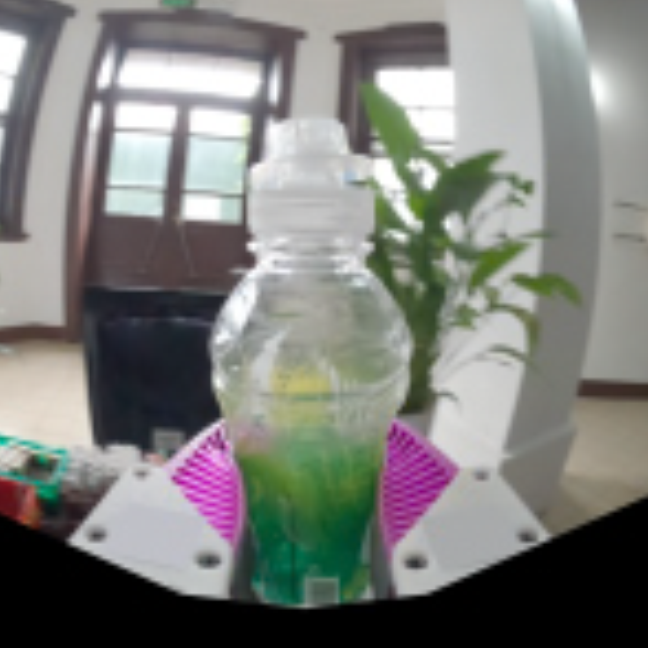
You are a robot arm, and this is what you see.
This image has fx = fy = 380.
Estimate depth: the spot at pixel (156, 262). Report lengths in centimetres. Depth: 332 centimetres.
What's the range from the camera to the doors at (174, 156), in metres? Looks like 3.10 metres.
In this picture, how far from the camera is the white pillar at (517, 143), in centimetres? About 102 centimetres from the camera.
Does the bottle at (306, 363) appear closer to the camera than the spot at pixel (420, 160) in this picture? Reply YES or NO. YES
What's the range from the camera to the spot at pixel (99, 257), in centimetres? The spot at pixel (99, 257) sits about 313 centimetres away.
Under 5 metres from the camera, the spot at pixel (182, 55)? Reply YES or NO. YES
